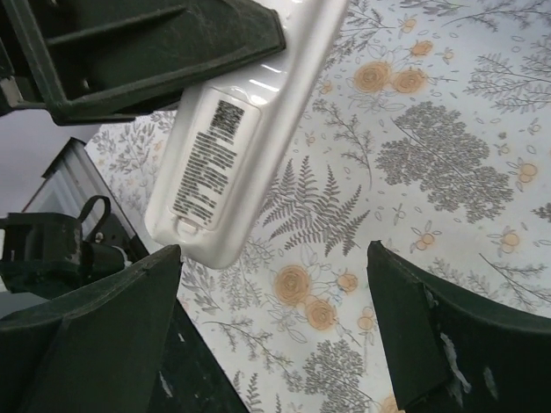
- In terms of distance from the camera, by what margin does the surface at [371, 173] exceed the surface at [500, 317]? Roughly is fine. Reply in plain English.
- From the camera, the surface at [371, 173] is more distant than the surface at [500, 317] by 267 millimetres.
- Distance of the surface at [489, 293] from the lens? Roughly is fine. Reply in plain English.
- The surface at [489, 293] has a depth from the camera of 263 millimetres.
- How far does the camera sit from the surface at [471, 242]? Roughly is fine. Reply in plain English.
- In camera coordinates, the surface at [471, 242] has a depth of 280 millimetres.
- Please tell me the depth of the surface at [364, 247] as seen from the camera. Roughly is fine. Reply in plain English.
- The distance from the camera to the surface at [364, 247] is 321 millimetres.
- checking depth order, the surface at [147, 237] or the surface at [487, 187] nearer the camera? Reply in plain English.
- Of the surface at [147, 237] and the surface at [487, 187], nearest the camera position is the surface at [487, 187].
- Now find how far the surface at [500, 317] is from the surface at [489, 293]. Roughly is fine. Reply in plain English.
- The surface at [489, 293] and the surface at [500, 317] sit about 228 millimetres from each other.
